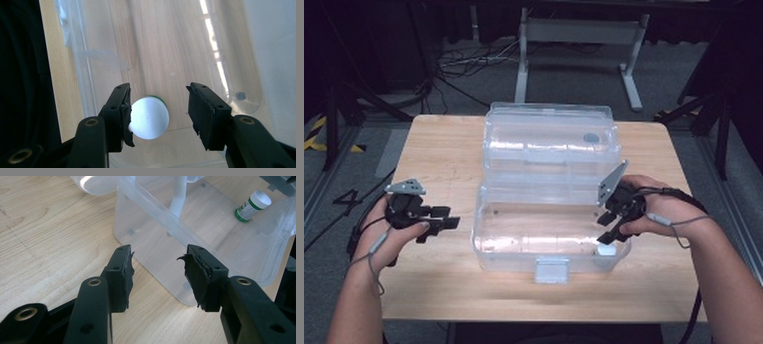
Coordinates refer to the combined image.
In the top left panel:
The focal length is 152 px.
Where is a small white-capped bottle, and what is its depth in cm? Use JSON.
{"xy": [149, 117], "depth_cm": 14.4}
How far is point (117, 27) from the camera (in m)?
0.210
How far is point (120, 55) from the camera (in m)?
0.208
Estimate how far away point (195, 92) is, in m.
0.091
